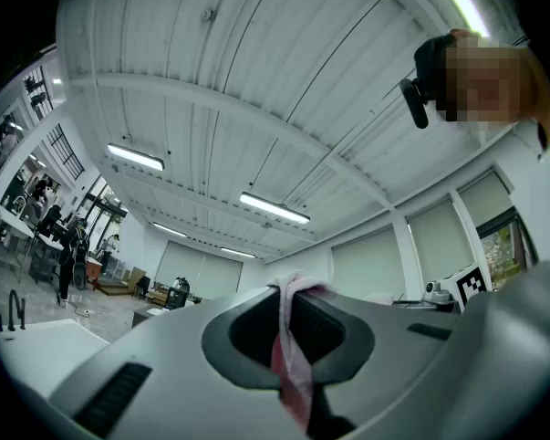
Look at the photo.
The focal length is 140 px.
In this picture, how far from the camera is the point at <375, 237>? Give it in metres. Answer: It's about 2.19 m away.
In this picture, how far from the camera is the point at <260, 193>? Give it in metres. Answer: It's about 2.35 m away.
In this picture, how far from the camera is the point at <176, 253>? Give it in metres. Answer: It's about 4.45 m away.
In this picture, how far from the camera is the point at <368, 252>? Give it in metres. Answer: It's about 2.24 m away.
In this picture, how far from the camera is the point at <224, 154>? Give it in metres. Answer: It's about 1.76 m away.
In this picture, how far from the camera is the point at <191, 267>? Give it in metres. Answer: It's about 4.47 m away.
